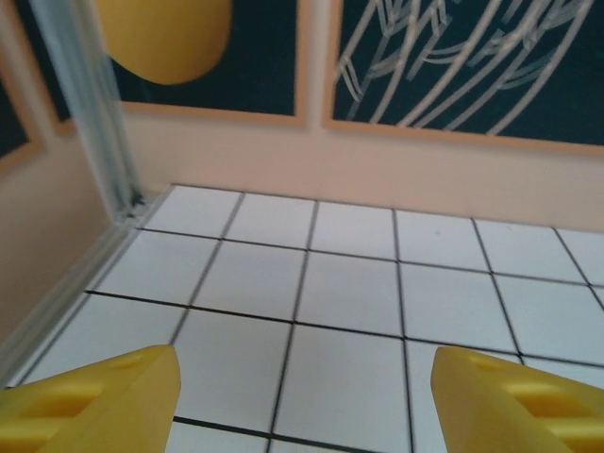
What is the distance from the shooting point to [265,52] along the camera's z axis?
0.394m

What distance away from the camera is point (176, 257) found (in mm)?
403

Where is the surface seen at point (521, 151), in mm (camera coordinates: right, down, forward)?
(248, -87, 416)

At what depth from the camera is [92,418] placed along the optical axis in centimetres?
6.2

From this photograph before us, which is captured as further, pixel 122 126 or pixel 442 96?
pixel 122 126

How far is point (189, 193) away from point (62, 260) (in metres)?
0.167

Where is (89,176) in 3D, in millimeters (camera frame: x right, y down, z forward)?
(-263, -64, 461)

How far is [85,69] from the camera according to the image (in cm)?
40.7

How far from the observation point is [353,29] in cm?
36.9

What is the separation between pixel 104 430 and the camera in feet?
0.207

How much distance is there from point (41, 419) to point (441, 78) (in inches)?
16.43

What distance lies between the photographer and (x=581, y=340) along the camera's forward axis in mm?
336

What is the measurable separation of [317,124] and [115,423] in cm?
40.2

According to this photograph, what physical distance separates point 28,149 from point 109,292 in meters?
0.165

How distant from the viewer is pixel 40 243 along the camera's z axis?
39.2 cm

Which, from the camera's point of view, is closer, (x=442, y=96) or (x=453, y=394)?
(x=453, y=394)

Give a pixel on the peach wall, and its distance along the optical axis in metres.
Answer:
[425, 179], 0.455 metres

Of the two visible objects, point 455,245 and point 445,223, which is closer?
point 455,245
